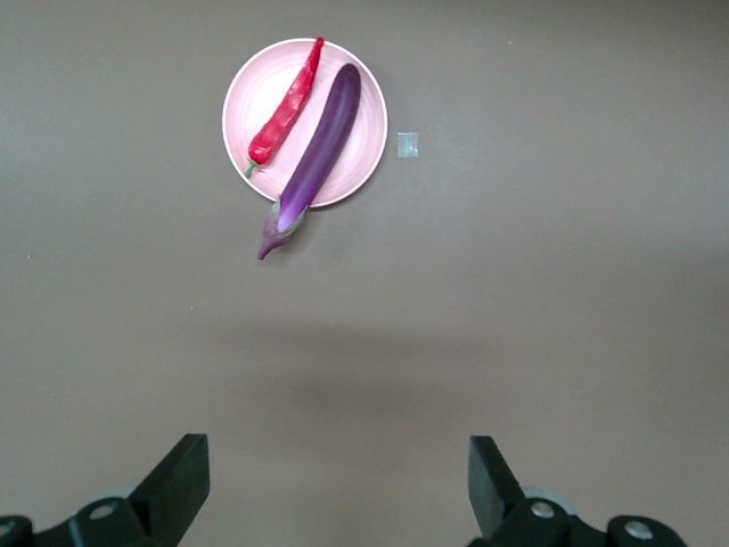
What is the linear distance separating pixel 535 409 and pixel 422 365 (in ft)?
0.53

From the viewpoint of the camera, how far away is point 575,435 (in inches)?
22.94

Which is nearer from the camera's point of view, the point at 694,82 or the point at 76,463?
the point at 694,82

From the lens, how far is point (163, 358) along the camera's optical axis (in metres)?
0.58

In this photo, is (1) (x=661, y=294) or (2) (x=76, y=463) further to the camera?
(2) (x=76, y=463)

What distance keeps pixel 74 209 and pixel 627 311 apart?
28.63 inches

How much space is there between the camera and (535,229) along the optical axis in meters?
0.56

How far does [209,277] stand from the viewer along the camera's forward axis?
0.57 metres

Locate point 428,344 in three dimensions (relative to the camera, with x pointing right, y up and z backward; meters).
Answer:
(0.079, -0.086, -0.575)

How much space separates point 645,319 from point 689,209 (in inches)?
5.87

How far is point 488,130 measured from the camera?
54.8cm

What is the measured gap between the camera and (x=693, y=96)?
53.8 cm

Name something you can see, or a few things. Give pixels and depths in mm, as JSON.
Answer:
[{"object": "pink plate", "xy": [242, 103], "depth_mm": 537}, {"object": "small pale scrap", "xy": [409, 144], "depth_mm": 552}, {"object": "red chili", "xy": [286, 108], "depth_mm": 529}, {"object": "purple eggplant", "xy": [320, 149], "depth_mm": 513}]

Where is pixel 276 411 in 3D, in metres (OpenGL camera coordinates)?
(-0.123, -0.178, -0.589)

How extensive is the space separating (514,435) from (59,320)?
0.62 metres

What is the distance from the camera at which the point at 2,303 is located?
1.912 ft

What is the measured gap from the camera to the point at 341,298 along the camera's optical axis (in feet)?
1.88
